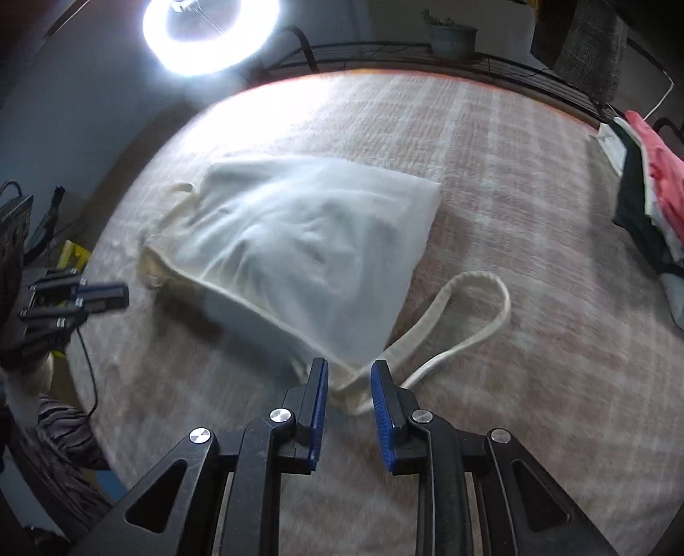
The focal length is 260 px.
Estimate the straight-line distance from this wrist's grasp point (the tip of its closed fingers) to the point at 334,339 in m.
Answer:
0.02

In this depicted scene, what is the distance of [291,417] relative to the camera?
0.07 m

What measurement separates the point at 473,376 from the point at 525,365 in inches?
1.26

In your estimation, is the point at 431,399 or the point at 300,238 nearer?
the point at 431,399

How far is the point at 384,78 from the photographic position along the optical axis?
265mm

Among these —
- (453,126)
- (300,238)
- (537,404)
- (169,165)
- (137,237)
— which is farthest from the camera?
(169,165)

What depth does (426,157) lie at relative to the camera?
17.8 centimetres

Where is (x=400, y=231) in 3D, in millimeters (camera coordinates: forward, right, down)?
(144, 33, -37)

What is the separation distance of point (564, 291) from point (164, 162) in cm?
55.4

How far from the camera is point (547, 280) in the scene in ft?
0.41

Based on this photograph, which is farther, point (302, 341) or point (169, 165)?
point (169, 165)

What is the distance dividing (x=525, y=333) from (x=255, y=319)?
15.3cm

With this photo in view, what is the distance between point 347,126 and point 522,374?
0.826 ft

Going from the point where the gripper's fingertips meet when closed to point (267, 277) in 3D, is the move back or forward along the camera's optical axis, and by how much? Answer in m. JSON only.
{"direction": "forward", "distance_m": 0.023}

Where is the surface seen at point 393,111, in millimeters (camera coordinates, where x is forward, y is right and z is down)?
(219, 52, -191)

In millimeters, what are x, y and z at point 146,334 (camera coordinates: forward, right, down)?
(181, -171, 33)

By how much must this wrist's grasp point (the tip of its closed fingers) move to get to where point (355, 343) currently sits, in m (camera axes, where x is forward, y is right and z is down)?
(0.003, 0.005, -0.013)

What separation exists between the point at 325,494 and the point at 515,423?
0.11 m

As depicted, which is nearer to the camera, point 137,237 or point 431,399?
point 431,399

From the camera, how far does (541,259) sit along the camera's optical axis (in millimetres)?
130

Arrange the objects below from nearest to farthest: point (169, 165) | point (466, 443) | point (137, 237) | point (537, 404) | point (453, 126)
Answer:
point (466, 443), point (537, 404), point (453, 126), point (137, 237), point (169, 165)

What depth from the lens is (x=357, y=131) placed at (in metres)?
0.21

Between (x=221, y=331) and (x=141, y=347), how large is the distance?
0.326 feet

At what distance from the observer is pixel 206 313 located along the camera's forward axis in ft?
0.55

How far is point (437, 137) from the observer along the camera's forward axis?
0.19 m

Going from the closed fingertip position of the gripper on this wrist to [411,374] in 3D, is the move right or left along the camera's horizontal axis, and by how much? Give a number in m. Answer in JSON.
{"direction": "right", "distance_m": 0.033}

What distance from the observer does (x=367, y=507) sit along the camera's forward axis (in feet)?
0.34
